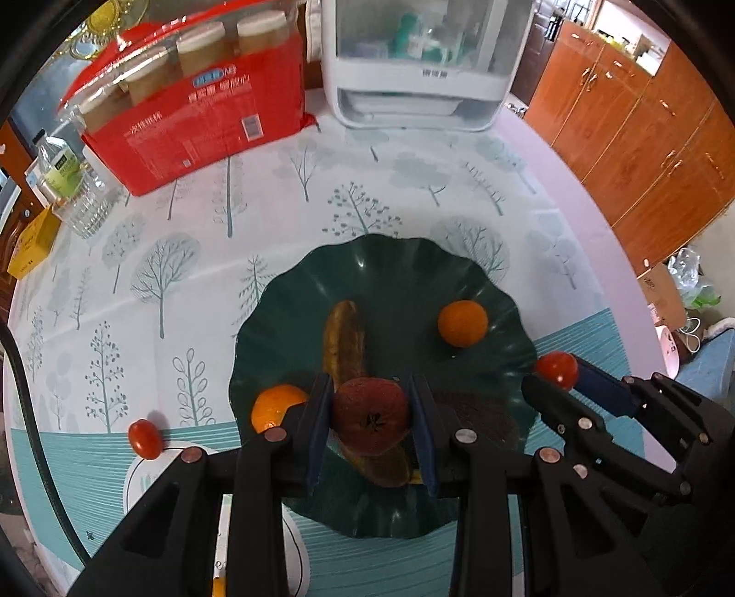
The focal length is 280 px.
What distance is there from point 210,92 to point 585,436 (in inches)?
16.06

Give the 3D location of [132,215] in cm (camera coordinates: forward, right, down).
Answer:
(27.8, -32.6, -13.5)

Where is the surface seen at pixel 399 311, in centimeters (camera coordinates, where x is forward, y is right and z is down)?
(23.0, 2.8, 0.0)

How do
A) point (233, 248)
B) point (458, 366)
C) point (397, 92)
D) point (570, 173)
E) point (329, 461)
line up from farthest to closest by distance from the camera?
point (570, 173) → point (397, 92) → point (233, 248) → point (458, 366) → point (329, 461)

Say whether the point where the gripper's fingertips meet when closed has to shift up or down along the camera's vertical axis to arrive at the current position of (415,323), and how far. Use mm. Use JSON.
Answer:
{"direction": "up", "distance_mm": 25}

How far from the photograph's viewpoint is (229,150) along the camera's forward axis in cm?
30.0

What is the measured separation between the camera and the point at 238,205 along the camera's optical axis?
27.8 centimetres

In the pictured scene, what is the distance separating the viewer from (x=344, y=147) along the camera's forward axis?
1.039ft

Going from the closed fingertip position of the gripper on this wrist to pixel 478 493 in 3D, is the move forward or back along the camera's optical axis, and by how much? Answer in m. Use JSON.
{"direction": "back", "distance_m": 0.078}

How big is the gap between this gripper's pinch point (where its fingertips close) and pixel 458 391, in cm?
9.2

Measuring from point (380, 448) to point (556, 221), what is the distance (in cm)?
34.9

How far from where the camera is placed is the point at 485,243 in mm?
270

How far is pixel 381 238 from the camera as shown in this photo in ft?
0.768

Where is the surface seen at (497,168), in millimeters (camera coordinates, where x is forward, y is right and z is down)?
(317, 178, -193)

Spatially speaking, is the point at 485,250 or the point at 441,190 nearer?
the point at 485,250

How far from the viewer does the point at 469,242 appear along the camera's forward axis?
26.9 centimetres

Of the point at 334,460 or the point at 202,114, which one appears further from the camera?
the point at 202,114

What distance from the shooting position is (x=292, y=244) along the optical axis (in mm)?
261

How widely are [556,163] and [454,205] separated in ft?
0.862

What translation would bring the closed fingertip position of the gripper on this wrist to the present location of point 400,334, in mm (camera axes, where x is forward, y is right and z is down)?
(93, 28, -16)

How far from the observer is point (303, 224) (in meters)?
0.270

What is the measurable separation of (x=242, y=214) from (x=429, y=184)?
0.213 m

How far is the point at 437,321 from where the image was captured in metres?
0.227

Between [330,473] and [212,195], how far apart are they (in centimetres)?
32.1

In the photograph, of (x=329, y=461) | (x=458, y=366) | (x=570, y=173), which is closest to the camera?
(x=329, y=461)

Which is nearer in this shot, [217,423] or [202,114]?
[217,423]

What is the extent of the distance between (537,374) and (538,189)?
0.310 meters
